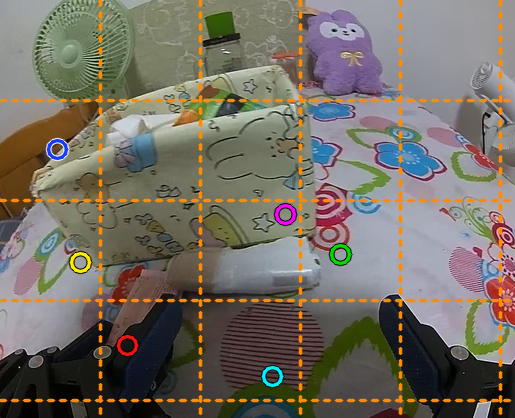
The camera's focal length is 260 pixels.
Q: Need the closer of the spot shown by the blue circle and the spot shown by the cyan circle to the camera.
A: spot shown by the cyan circle
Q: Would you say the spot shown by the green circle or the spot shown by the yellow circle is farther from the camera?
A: spot shown by the yellow circle
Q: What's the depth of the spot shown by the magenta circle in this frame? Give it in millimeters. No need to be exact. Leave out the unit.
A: 166
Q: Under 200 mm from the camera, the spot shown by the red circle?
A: yes
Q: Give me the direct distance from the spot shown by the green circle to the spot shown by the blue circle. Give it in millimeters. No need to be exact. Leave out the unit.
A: 817
